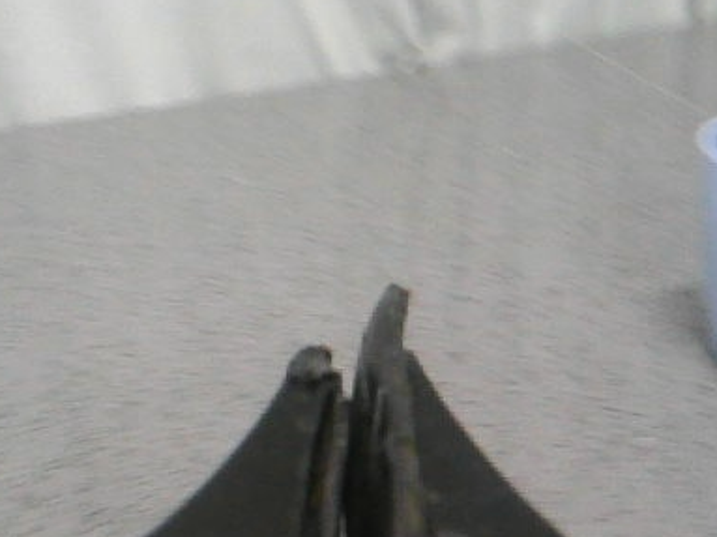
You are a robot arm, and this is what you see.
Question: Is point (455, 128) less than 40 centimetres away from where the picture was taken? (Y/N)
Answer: N

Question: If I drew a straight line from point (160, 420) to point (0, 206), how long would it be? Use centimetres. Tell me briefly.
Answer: The Euclidean distance from point (160, 420) to point (0, 206) measures 26.6 centimetres.

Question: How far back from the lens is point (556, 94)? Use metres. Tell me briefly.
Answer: The depth of point (556, 94) is 0.722 metres.

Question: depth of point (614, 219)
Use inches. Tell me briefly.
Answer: In camera coordinates, point (614, 219) has a depth of 21.5 inches.

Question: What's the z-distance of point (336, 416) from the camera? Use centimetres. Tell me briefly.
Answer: The z-distance from the camera to point (336, 416) is 11.0 centimetres.

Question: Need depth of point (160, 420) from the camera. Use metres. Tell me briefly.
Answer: In this image, the depth of point (160, 420) is roughly 0.414 metres.

